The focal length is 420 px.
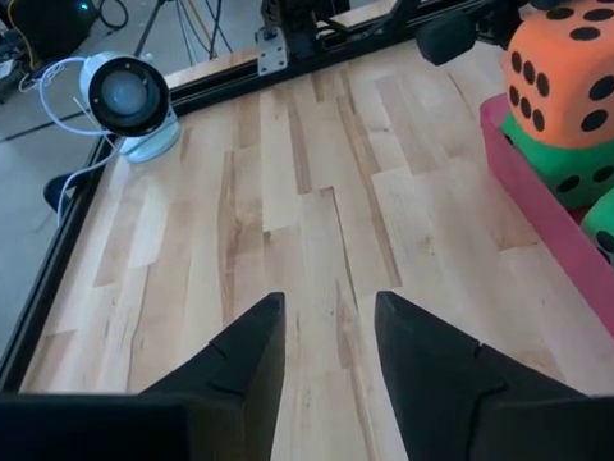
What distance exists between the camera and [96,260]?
0.52 meters

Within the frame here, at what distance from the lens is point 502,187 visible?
41.2cm

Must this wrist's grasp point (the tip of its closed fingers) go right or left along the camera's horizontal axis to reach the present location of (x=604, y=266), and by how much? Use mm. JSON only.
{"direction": "right", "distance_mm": 185}

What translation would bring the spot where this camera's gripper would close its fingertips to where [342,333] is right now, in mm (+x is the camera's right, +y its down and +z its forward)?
(23, 69, 249)

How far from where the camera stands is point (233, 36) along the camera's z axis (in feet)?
8.59

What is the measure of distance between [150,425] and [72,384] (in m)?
0.45

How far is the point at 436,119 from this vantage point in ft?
1.67

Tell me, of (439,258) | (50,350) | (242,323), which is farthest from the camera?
(50,350)

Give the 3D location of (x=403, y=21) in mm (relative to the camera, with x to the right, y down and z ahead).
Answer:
(148, -322, 641)

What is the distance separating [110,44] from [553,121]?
4.38 meters

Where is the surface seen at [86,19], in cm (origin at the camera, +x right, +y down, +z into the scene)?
(-216.1, -206.0, 397.1)

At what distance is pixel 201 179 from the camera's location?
56.6 centimetres

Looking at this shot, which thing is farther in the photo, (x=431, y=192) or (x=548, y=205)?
(x=431, y=192)

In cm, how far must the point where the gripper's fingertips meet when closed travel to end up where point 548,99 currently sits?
26.0

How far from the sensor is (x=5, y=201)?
2.58 meters

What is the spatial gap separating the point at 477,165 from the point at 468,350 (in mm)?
407

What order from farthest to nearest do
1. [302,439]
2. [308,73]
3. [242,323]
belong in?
[308,73]
[302,439]
[242,323]

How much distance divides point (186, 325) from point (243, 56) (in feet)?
1.78

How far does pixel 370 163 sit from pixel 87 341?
37.1cm

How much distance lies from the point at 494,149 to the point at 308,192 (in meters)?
0.20

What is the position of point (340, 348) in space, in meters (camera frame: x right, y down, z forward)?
(0.028, 0.100, 0.349)

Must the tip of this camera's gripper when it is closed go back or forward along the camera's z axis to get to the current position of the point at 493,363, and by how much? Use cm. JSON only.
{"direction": "back", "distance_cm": 4.2}

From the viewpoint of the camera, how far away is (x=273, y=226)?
46.8 cm

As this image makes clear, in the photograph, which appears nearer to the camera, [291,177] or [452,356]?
[452,356]

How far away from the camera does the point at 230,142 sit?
0.61 metres

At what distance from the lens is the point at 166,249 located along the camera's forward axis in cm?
49.5

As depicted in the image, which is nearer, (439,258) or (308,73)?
(439,258)
